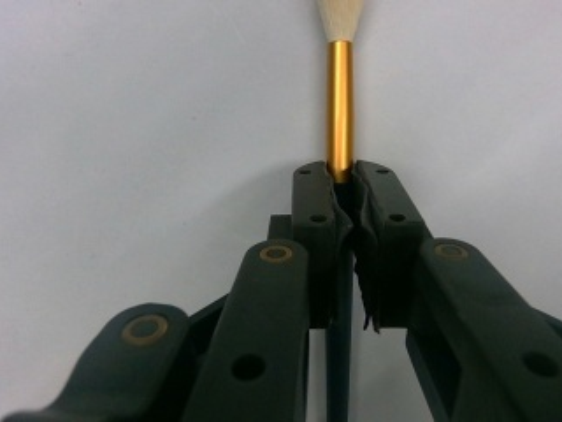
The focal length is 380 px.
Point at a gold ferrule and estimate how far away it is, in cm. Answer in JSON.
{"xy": [341, 123], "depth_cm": 10.2}
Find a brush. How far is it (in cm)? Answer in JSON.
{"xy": [338, 65], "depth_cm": 10.0}
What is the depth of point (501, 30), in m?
0.10
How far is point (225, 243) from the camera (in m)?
0.11
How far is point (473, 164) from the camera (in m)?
0.11
